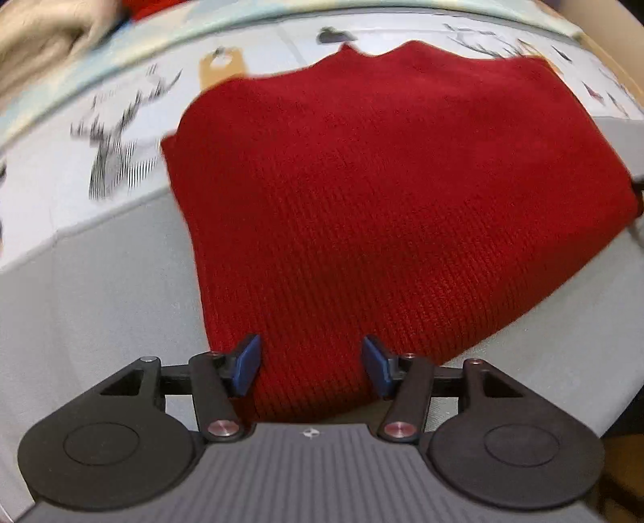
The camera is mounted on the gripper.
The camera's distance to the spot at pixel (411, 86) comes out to 22.8 cm.
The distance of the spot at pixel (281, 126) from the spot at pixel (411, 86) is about 13.3 cm.
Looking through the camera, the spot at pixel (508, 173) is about 18.3 cm away.
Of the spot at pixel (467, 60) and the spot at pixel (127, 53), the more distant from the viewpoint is the spot at pixel (127, 53).
